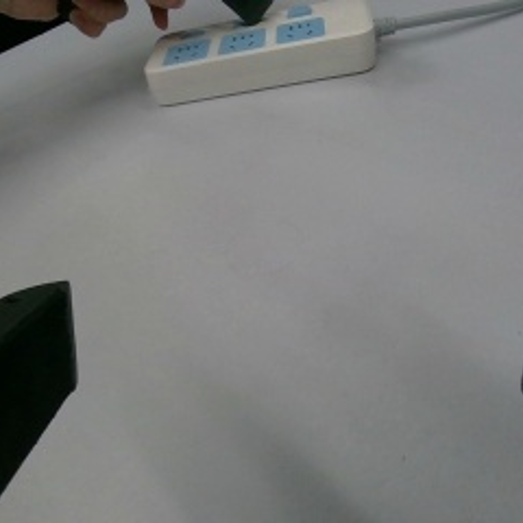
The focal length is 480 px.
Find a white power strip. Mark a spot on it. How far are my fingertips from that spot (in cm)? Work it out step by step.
Where the fingertips would meet: pixel (287, 288), depth ≈ 11.2 cm
White power strip: pixel (310, 42), depth ≈ 31.3 cm
Ahead = object depth − fingertip depth = 31.3 − 11.2 = 20.1 cm
Right of the fingertips ≈ 3.1 cm
Down from the fingertips ≈ -15.1 cm
Straight-line distance = √(ahead² + right² + down²) = √(20.1² + 3.1² + (-15.1)²) = 25.3 cm
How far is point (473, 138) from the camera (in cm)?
25.8
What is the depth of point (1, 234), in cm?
29.9
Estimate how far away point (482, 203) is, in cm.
22.7
